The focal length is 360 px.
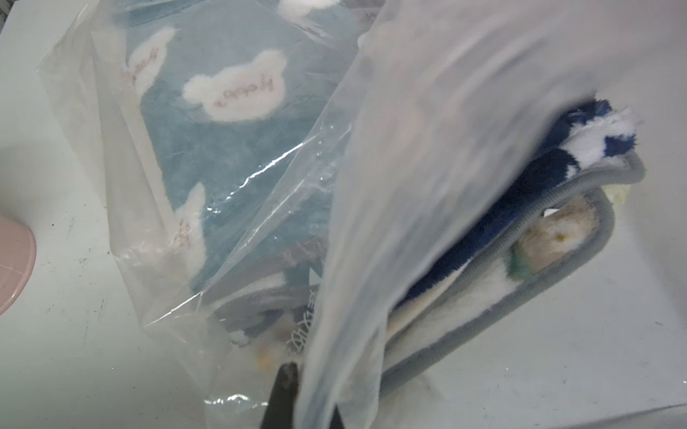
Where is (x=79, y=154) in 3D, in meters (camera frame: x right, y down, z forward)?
(-0.264, -0.056, 0.330)

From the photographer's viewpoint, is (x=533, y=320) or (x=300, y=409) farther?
(x=533, y=320)

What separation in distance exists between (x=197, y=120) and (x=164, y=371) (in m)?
0.17

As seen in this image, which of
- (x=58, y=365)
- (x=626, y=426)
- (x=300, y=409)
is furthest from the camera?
(x=58, y=365)

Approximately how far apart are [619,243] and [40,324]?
1.407ft

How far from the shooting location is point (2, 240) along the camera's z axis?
26.6cm

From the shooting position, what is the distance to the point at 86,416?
248 mm

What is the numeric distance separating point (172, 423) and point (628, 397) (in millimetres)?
275

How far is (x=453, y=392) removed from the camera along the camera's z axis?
9.44 inches

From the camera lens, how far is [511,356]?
0.800 ft

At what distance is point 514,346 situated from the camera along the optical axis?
0.25 metres

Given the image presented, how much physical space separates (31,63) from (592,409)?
620mm

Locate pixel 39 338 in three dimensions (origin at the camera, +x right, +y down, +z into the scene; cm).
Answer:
(-24.1, 9.2, 27.1)

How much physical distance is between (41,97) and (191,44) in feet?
0.90

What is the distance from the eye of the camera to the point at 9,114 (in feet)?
1.21

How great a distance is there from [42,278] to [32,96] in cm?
22.6

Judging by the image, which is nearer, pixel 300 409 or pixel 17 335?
pixel 300 409

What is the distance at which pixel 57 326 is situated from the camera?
273 mm

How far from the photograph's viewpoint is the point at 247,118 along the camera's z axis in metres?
0.22

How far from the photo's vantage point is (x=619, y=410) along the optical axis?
0.23 m

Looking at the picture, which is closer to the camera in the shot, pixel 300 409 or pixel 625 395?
pixel 300 409

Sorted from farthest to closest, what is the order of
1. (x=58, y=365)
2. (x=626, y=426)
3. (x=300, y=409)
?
1. (x=58, y=365)
2. (x=626, y=426)
3. (x=300, y=409)

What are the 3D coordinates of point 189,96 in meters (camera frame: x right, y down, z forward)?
(-0.114, -0.082, 0.248)
